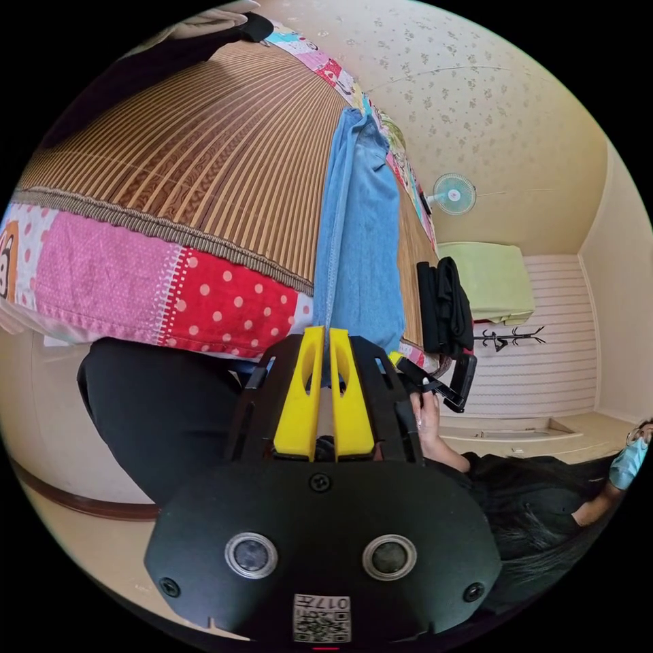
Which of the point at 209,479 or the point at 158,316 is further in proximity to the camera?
the point at 158,316

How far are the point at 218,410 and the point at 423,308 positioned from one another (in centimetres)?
77.1

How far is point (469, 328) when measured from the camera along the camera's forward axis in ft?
2.131

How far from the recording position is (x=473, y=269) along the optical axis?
195.3 centimetres

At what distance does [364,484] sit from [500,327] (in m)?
3.089

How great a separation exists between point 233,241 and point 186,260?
0.045m

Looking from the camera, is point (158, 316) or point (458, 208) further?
point (458, 208)

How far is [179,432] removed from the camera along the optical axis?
0.366ft

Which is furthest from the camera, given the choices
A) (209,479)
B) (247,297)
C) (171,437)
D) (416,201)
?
(416,201)

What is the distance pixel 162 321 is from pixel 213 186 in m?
0.129

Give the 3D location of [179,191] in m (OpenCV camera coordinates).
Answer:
(-0.126, -0.119, 0.106)

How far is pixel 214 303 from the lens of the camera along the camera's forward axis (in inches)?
5.59

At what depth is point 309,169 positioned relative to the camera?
233 mm

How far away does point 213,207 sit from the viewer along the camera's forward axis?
13.1 centimetres

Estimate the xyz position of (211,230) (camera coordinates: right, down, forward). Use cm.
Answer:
(-9.8, -8.6, 13.1)

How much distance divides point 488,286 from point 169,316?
2.783 m

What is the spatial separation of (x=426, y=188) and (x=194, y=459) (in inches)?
89.55

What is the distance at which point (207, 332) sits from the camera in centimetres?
14.7

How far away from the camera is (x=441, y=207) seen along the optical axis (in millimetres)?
1348

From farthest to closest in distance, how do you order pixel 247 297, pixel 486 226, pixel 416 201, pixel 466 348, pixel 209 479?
pixel 486 226 > pixel 416 201 > pixel 466 348 > pixel 247 297 > pixel 209 479

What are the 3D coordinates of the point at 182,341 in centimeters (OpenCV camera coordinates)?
(-12.3, 0.7, 13.6)

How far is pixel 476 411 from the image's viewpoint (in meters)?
2.232

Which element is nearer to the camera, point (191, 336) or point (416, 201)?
point (191, 336)
